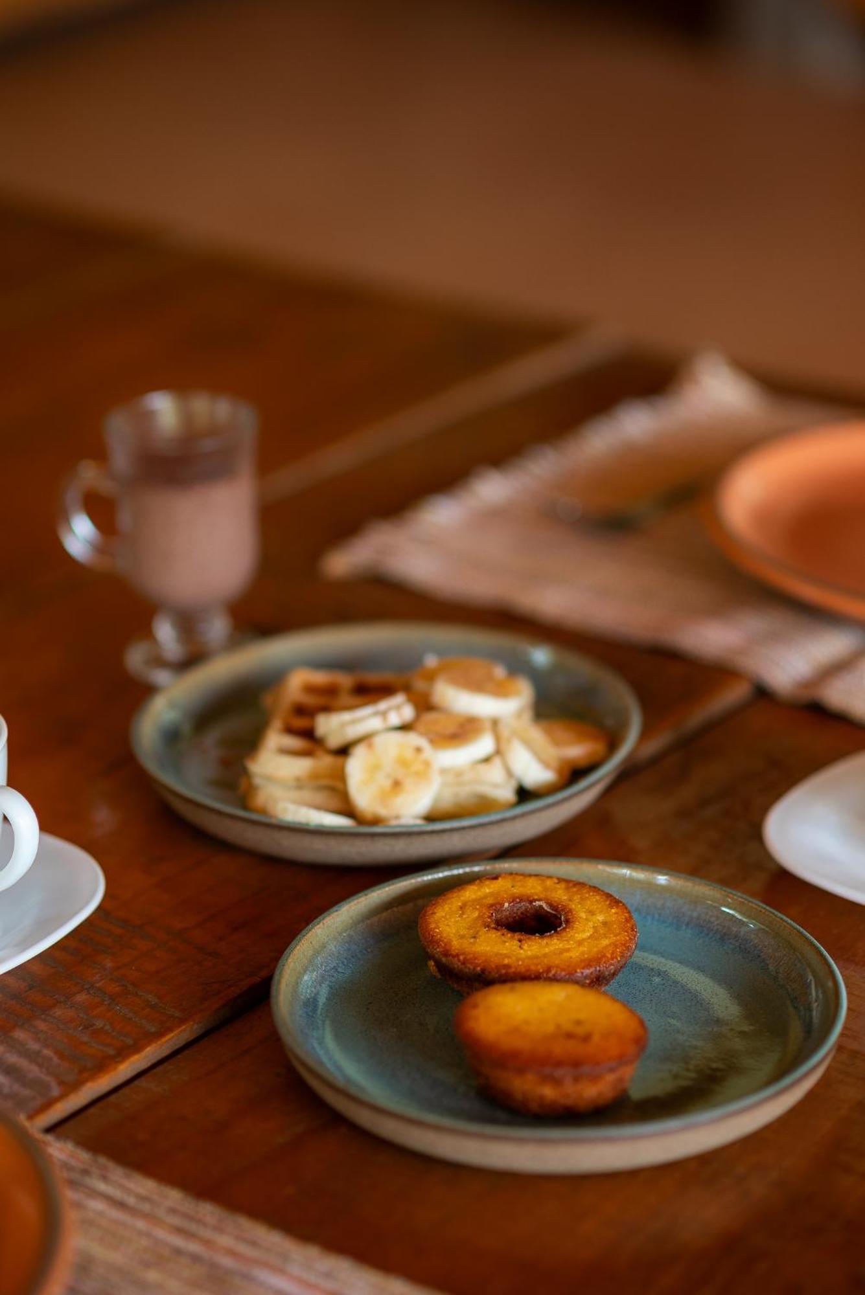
Does the spot at pixel (790, 405) appear deeper in the image than the sliced banana near (481, 690)? Answer yes or no.
Yes.

Compute the norm of the vector from the sliced banana near (481, 690) to the glass mug near (173, 518).
22 centimeters.

What is the depth value of the muffin near (527, 932)?
90 centimeters.

Is the glass mug near (173, 518) less than 60 centimeters out from the lens? Answer yes or no.
No.

Say how much deeper the spot at pixel (810, 527) sits than the banana slice near (294, 796).
31 centimeters.

